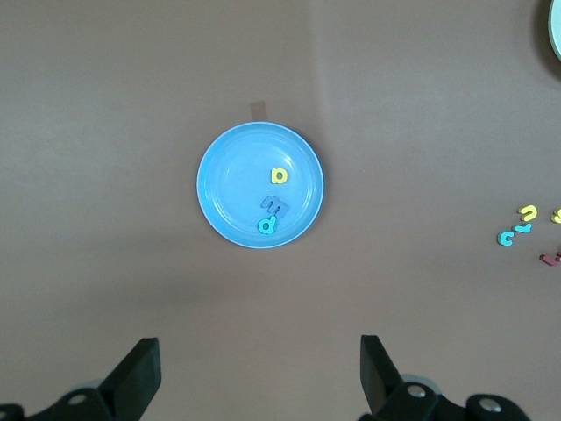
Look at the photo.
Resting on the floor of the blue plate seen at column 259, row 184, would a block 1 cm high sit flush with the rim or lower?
yes
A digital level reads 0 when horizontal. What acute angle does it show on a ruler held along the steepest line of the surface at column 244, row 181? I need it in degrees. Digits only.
2
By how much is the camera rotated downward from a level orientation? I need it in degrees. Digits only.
82
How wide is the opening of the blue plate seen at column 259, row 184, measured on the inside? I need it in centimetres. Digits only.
19
